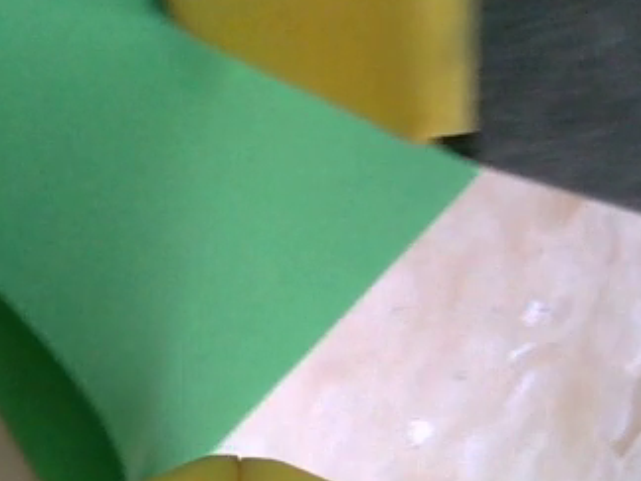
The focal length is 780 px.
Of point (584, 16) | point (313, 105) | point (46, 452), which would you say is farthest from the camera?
point (313, 105)

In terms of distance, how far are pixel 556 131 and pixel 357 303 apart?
64mm

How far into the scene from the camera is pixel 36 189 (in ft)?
0.270

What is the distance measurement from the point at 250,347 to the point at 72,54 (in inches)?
1.96

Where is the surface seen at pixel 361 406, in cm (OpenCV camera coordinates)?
(0.7, 2.9, 13.8)

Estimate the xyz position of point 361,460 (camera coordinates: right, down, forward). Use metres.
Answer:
(0.007, 0.039, 0.141)

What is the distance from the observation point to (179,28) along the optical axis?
93mm

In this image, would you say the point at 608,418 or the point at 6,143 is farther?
the point at 608,418

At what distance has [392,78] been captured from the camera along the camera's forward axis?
0.073 meters

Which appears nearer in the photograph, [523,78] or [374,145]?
[523,78]

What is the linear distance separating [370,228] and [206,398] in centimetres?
4.1

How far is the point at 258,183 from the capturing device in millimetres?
109

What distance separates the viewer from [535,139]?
0.242 ft

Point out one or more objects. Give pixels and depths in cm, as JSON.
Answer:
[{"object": "sheet", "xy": [46, 88], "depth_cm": 8.1}]

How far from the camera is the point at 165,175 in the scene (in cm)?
9.6

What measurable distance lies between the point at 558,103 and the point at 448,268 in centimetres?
8.3

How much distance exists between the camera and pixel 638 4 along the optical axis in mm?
69

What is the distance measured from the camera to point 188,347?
10.4cm
